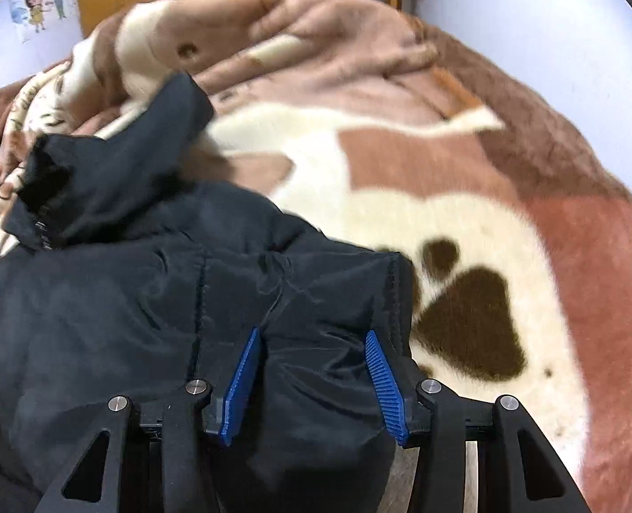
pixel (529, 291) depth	12.6 cm
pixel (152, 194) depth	14.7 cm
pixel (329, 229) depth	17.2 cm
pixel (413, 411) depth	6.5 cm
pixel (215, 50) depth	33.2 cm
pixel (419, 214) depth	17.0 cm
